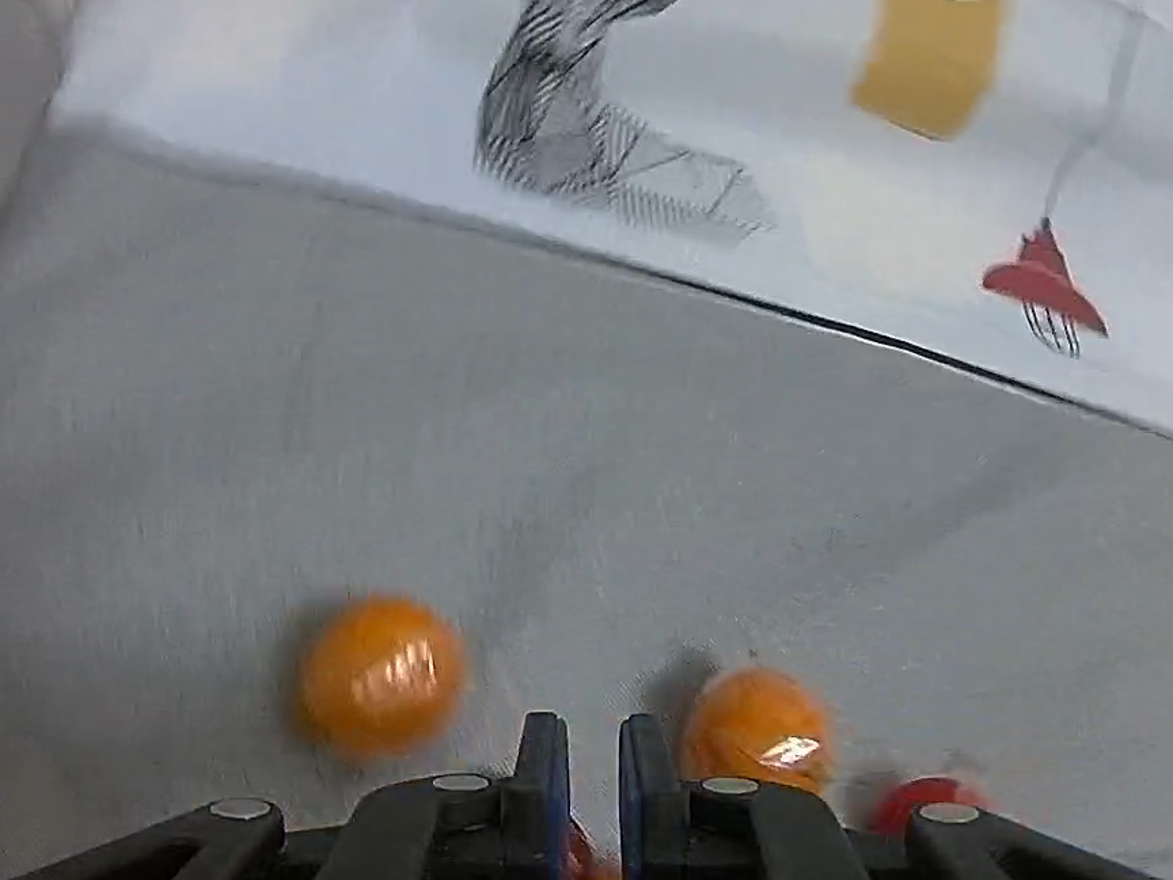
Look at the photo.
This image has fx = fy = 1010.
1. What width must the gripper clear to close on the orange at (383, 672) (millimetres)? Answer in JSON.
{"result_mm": 36}
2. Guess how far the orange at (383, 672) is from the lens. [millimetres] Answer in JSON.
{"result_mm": 221}
